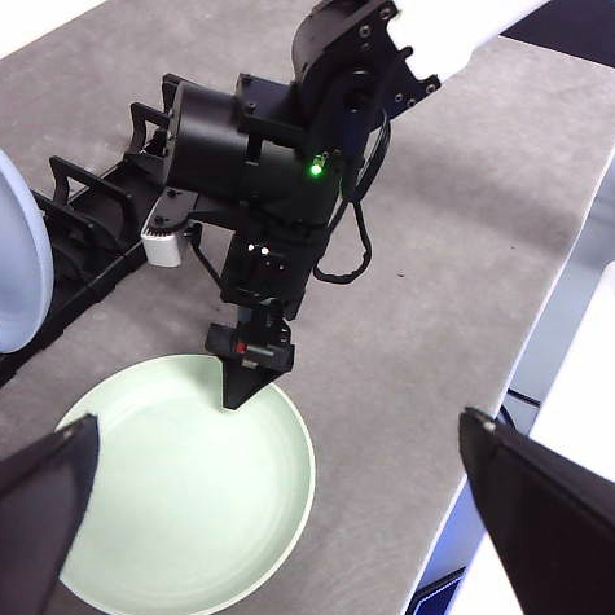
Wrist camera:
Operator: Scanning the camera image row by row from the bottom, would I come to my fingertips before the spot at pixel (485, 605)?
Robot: no
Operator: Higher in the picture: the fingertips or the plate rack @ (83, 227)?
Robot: the plate rack @ (83, 227)
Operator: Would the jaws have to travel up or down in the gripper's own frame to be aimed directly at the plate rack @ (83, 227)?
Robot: down
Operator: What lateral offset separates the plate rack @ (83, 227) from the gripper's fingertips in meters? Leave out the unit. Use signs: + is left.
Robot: 0.173
